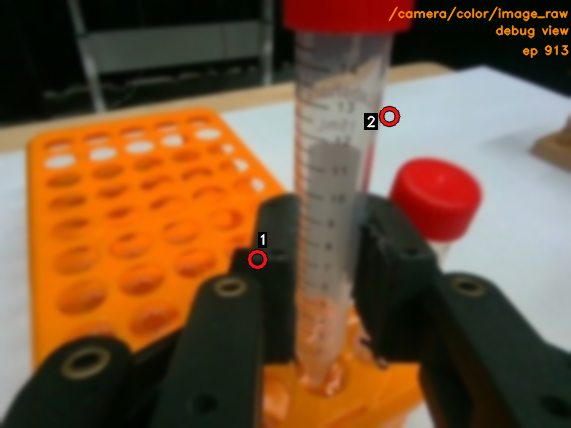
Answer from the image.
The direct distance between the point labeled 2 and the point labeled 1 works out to 38.3 centimetres.
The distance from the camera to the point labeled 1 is 7.3 centimetres.
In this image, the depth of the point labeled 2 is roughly 41.9 centimetres.
